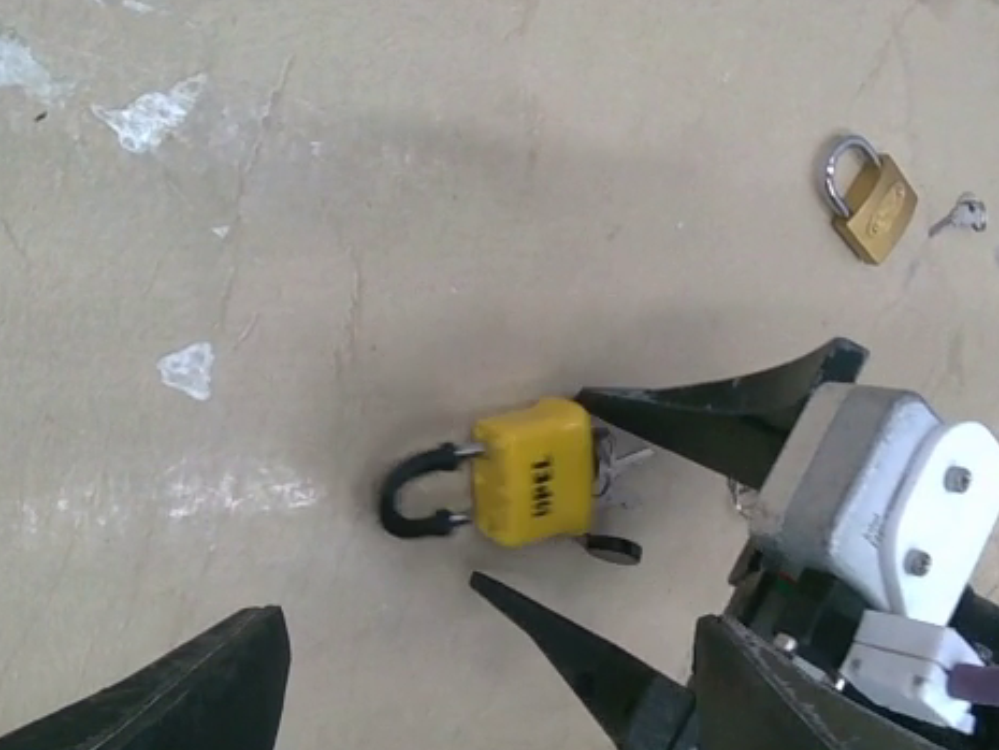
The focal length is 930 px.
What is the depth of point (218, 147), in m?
0.259
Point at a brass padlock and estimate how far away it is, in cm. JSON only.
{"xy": [873, 211], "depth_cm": 39.7}
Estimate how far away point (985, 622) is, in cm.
25.8
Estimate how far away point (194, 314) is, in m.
0.270
